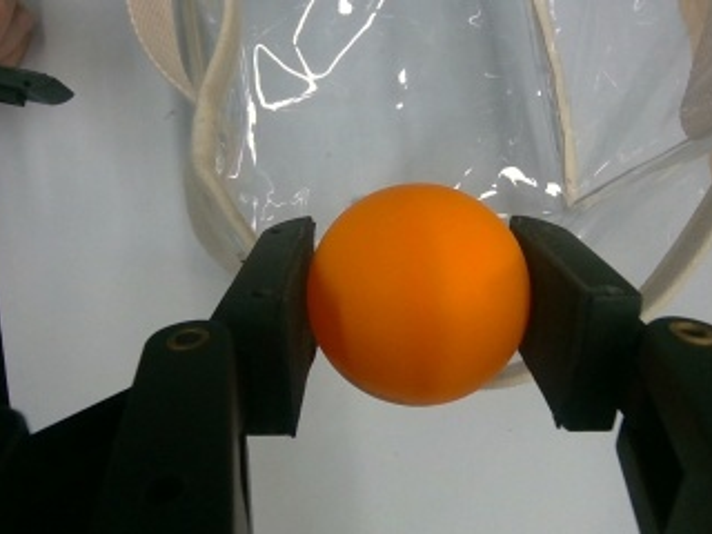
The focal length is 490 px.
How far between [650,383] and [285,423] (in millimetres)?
57

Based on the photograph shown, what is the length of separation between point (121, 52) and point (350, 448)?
0.31m

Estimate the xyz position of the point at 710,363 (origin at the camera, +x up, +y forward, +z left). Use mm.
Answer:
(-13, 63, -48)

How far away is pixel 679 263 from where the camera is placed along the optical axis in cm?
12.3

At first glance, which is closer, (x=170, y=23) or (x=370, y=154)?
(x=170, y=23)

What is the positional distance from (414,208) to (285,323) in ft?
0.11

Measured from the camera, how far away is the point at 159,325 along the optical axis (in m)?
0.33

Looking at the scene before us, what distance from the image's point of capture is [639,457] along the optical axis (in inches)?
2.75

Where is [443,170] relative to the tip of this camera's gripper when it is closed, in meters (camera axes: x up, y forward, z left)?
(0.073, 0.217, -0.047)

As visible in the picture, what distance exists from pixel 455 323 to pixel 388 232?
21 millimetres

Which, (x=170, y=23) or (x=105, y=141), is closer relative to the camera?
(x=170, y=23)

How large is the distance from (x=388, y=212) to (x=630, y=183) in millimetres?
301

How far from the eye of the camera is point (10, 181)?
0.34 metres

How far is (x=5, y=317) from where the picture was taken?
13.00 inches

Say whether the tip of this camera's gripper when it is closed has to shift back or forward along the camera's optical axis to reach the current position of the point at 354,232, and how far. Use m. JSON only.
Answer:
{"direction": "back", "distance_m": 0.019}

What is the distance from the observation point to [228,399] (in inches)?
2.43

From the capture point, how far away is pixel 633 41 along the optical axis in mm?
326

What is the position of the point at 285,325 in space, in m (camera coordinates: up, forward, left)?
(-0.009, 0.078, 0.011)

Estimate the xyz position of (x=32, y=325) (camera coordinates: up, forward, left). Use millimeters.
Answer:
(-39, 330, 215)

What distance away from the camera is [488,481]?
32.1 centimetres

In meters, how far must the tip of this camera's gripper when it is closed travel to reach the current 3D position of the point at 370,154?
0.23

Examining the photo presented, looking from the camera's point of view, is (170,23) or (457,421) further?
(457,421)

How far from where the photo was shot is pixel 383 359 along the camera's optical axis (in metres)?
0.09

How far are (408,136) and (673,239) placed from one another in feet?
0.65

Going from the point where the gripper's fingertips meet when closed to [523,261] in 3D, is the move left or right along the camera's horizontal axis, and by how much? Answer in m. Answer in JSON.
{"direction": "right", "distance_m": 0.020}
